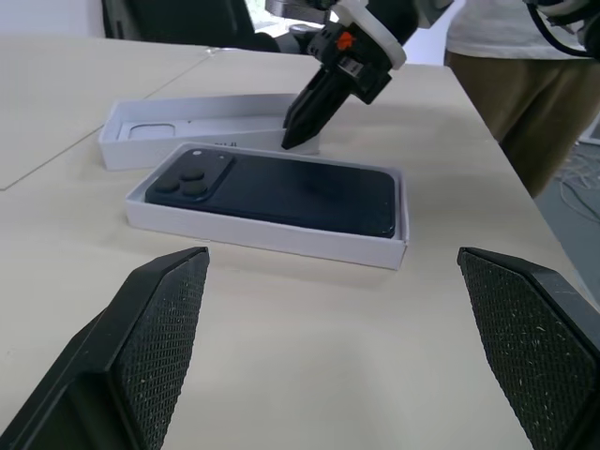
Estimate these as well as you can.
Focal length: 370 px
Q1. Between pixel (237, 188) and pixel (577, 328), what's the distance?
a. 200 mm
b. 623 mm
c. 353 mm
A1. a

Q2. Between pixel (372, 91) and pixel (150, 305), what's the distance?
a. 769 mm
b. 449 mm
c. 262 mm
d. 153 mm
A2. c

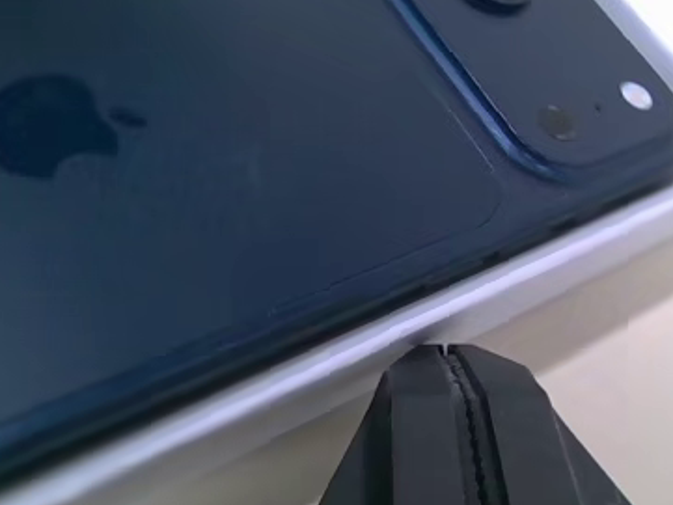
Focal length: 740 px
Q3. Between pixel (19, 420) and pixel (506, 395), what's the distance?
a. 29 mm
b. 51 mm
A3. b

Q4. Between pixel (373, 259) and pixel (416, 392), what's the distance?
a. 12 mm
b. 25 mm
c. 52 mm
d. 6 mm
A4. b

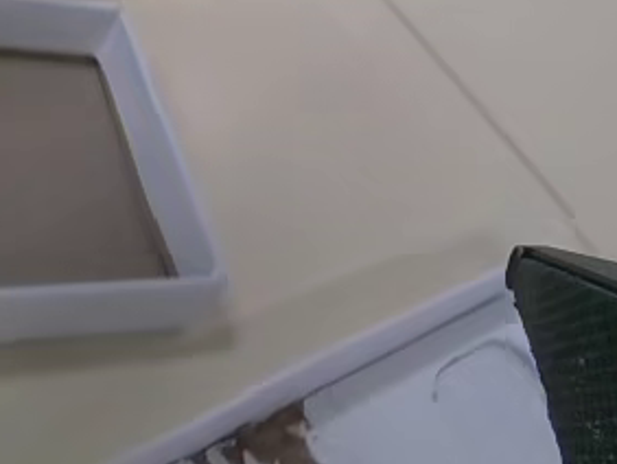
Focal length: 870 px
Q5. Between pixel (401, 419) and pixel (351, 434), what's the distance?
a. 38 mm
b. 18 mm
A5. b

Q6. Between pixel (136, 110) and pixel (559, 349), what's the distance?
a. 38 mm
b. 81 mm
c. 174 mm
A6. c

